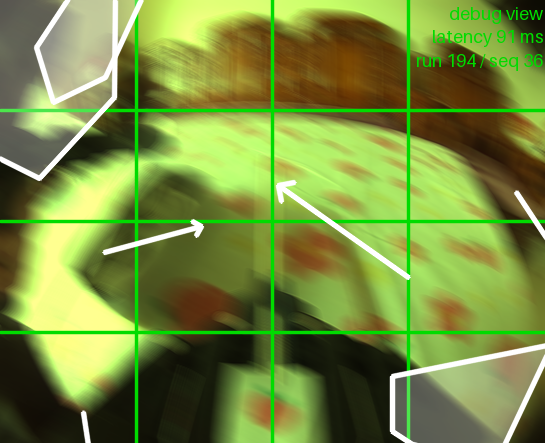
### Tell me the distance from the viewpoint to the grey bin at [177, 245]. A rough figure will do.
Roughly 22cm

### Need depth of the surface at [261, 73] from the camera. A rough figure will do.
Roughly 104cm

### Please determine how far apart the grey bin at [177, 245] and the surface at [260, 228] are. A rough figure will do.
Roughly 10cm

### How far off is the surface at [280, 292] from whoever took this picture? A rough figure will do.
Roughly 10cm

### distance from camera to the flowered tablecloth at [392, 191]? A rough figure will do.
Roughly 29cm

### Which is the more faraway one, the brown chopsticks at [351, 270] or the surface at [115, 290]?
The brown chopsticks at [351, 270]

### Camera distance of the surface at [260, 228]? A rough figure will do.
Roughly 26cm

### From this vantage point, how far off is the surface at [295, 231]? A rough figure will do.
Roughly 25cm

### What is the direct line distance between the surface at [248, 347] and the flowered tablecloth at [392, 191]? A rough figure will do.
Roughly 32cm

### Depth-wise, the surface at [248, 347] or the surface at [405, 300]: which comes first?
The surface at [248, 347]

